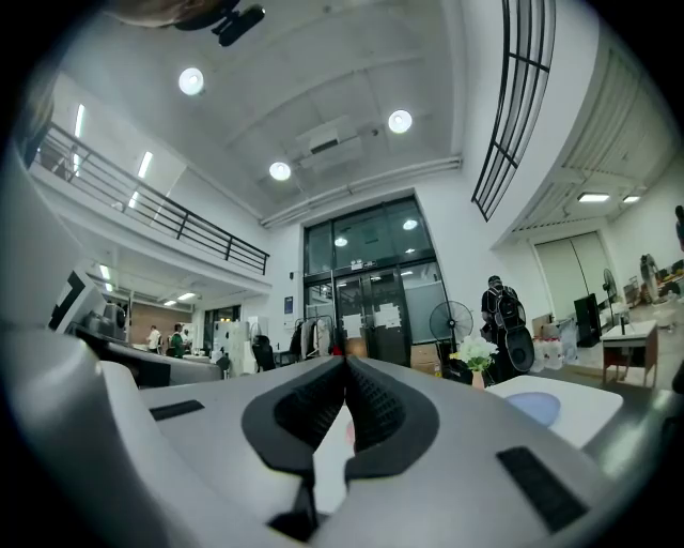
Camera distance of point (392,201)? In m, please.
Answer: Point (392,201) is at a depth of 4.63 m.
how far point (338,298) from point (392,201)
In m, please.
Answer: Point (392,201) lies at a distance from point (338,298) of about 3.34 m.
Of point (215,255) and point (437,193), which is a longer way from the camera?
Answer: Comparing how far point (215,255) and point (437,193) are from the camera, the farther is point (437,193).
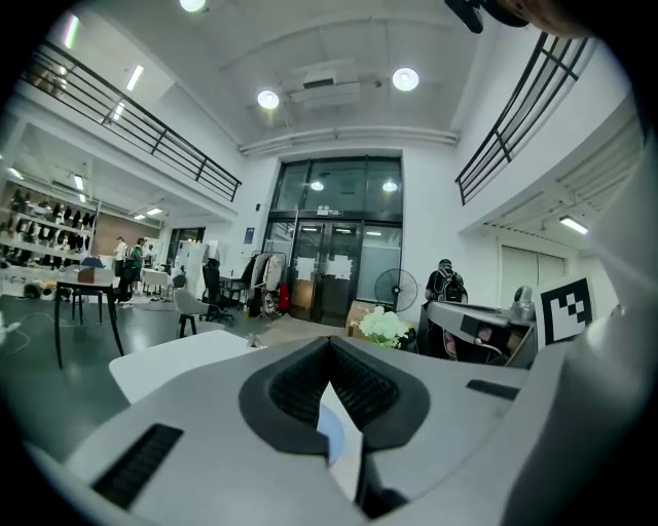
Camera distance of point (202,230)? In m, please.
Answer: Point (202,230) is at a depth of 5.09 m.
how far point (196,225) from point (202,230)
In m, please.
Answer: Point (202,230) lies at a distance from point (196,225) of about 0.29 m.
Of point (196,225) and point (269,280), which is a longer way from the camera?
Answer: Comparing how far point (196,225) and point (269,280) are from the camera, the farther is point (196,225).
